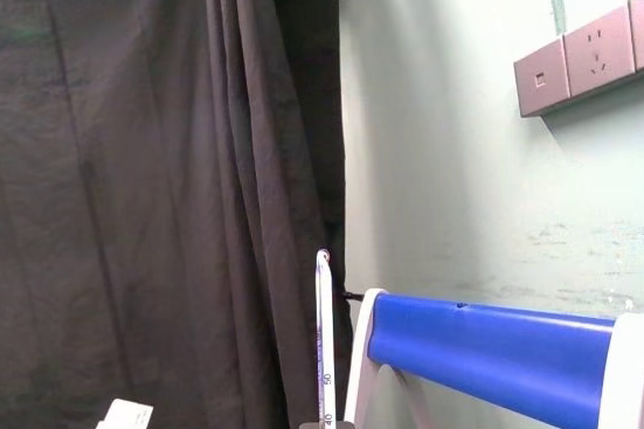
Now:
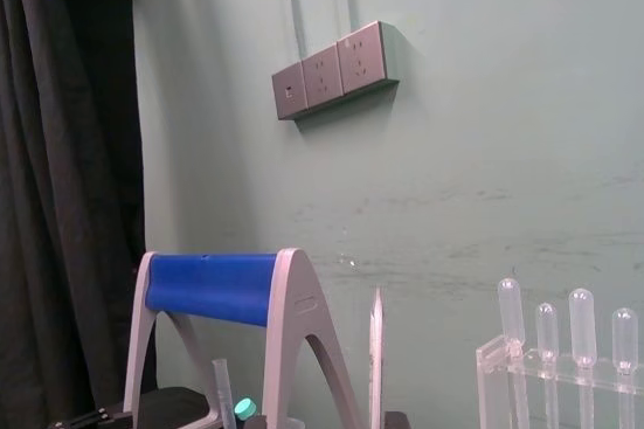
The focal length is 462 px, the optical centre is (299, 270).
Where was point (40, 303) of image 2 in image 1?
[243, 325]
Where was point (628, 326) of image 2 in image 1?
out of view
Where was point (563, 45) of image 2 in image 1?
out of view
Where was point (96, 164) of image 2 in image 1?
[302, 182]
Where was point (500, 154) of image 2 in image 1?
out of view
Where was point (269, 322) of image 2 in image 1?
out of view
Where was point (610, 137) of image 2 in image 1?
out of view
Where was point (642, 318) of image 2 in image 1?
out of view
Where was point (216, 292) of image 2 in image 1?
[483, 361]
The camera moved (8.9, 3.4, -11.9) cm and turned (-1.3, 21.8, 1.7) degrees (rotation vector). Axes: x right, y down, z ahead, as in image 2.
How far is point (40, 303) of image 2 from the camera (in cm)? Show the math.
In image 1: (243, 325)
Lens distortion: small
With the camera's turn undone = (243, 325) rotated by (1.3, -21.8, -1.7) degrees = (48, 325)
Parallax in y = 325 - 303 = 22 px
Pixels from centre = 325 - 270 = 55 px
Depth = (focal length * move down - pixels from centre * move ahead) / parallax = (462 * 3.4 - 55 * (-11.9)) / 22 = (1570.8 - (-654.5)) / 22 = 2225.3 / 22 = 101.2 cm
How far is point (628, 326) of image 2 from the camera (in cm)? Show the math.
In image 1: out of view, so can't triangulate
Depth by eye ≈ 28.8 cm
